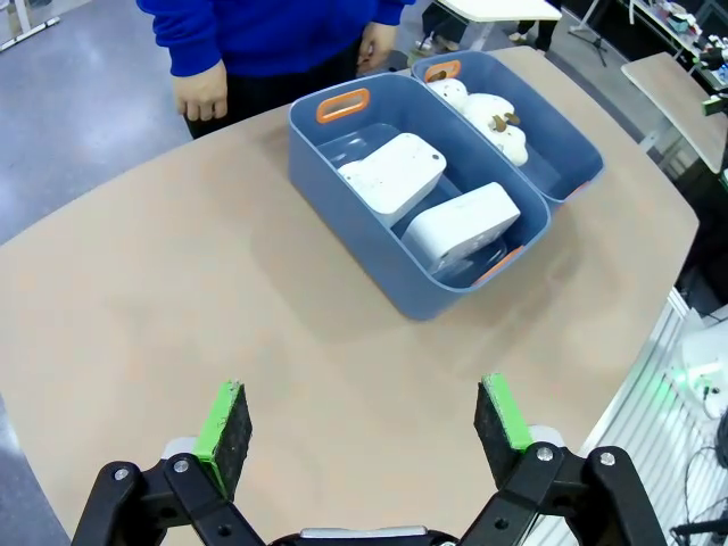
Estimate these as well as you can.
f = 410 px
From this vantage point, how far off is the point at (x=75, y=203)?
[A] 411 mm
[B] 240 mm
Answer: [A]
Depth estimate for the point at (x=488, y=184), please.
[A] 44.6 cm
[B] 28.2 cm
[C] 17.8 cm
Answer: [A]
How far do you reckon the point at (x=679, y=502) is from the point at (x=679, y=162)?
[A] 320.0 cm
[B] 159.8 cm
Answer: [A]
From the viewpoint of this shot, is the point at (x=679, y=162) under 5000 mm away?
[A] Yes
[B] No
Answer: [A]
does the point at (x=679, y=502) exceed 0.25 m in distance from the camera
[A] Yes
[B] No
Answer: [A]
